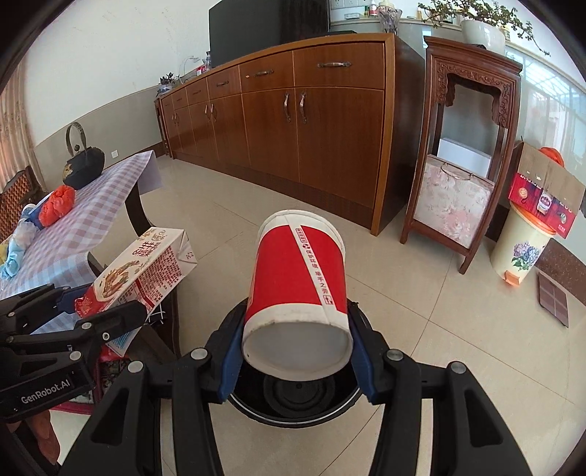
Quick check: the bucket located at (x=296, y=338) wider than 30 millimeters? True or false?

true

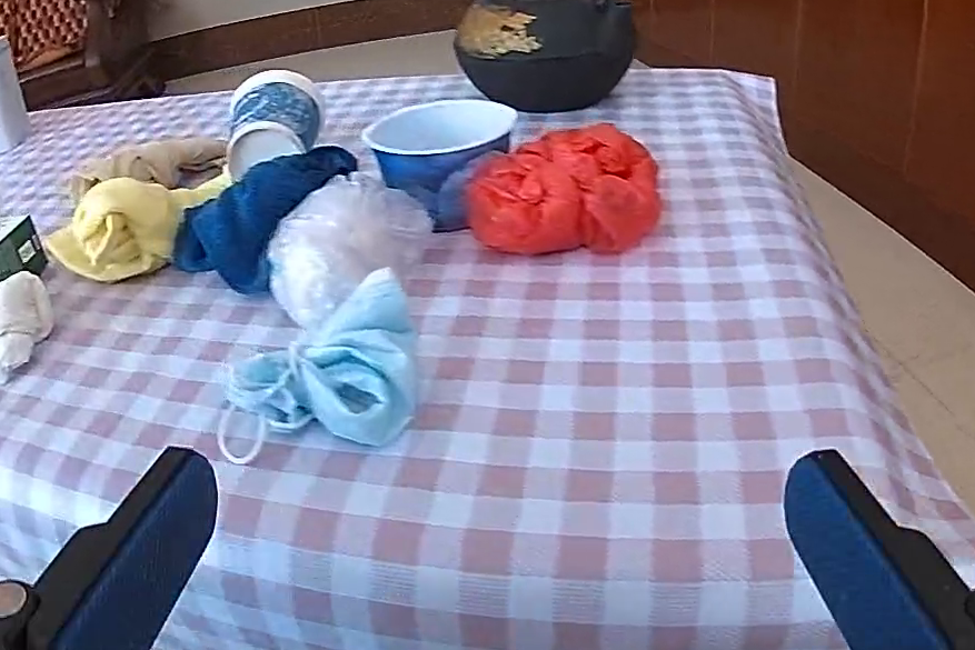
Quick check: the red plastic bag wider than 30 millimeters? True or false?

true

